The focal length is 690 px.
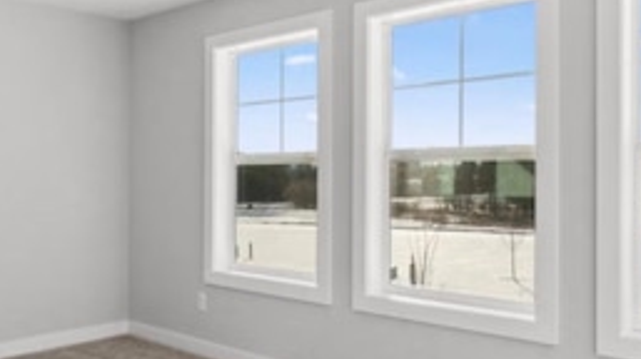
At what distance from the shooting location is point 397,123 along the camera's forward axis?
3959 mm

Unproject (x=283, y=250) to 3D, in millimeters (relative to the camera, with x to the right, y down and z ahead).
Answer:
(-270, 471, 4558)

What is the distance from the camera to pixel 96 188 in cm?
505

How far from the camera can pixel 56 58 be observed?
188 inches

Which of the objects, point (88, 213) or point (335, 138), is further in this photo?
point (88, 213)

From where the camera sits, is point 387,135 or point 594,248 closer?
point 594,248

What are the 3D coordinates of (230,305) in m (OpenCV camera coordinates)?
(-0.62, 0.84, 4.57)

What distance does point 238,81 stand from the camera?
486cm

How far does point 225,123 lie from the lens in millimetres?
4834

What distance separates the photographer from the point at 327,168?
160 inches

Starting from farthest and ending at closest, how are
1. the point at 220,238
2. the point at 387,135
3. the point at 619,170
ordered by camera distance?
the point at 220,238 > the point at 387,135 > the point at 619,170

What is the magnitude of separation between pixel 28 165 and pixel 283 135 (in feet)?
5.88

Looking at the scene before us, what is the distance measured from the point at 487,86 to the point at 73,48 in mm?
2952

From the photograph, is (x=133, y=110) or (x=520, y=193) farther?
(x=133, y=110)

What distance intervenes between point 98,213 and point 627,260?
3.56 meters

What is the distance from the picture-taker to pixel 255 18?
14.6 feet

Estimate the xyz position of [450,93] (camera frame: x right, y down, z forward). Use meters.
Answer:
(0.65, -0.45, 3.77)

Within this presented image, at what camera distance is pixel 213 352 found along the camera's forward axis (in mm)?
4644

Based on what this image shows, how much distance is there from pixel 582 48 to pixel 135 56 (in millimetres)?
3316

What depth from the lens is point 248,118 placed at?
4.78 meters

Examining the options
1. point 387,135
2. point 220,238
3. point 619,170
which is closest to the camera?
point 619,170

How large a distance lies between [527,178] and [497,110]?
0.37m

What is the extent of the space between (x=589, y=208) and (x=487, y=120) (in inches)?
28.3
